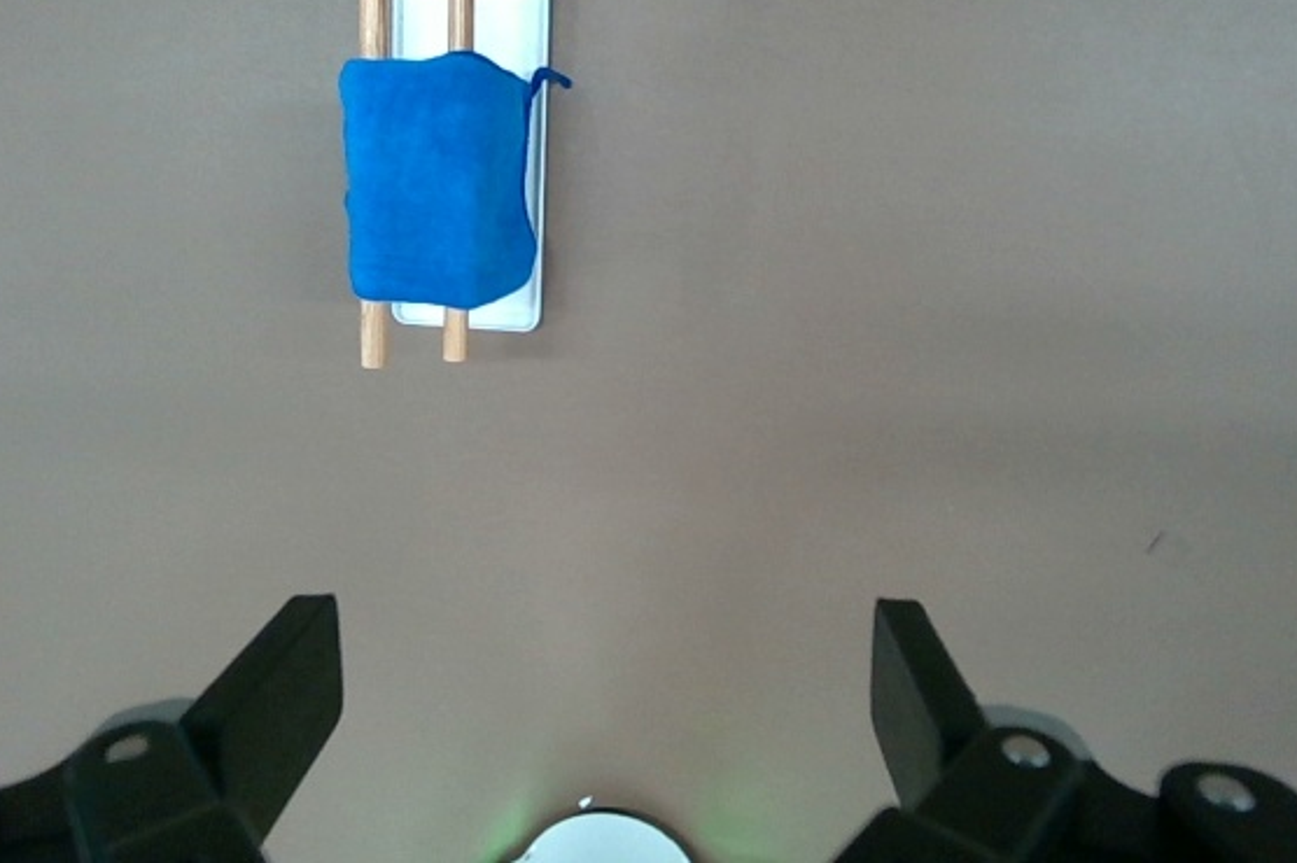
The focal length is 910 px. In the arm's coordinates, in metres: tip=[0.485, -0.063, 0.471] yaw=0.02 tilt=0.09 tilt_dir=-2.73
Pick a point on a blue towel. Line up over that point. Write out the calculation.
Blue towel: pixel (435, 127)
Spot straight below the gripper: (703, 319)
Error right in the image: about -0.144 m
Error up in the image: about 0.127 m
Image right, in the arm's axes = (cos(yaw), sin(yaw)) = (cos(0.02), sin(0.02)) = (1.000, 0.020)
Image up, in the arm's axes = (-sin(yaw), cos(yaw)) = (-0.020, 1.000)
Move = error right * image right + error up * image up = -0.144 * (1.000, 0.020) + 0.127 * (-0.020, 1.000) = (-0.147, 0.124) m
Goal = tip + move = (0.485, -0.063) + (-0.147, 0.124) = (0.338, 0.061) m
Length of the move = sqrt((-0.147)^2 + 0.124^2) = 0.192 m
Lined up before the move (within 0.02 m)? 0.192 >= 0.02, so no
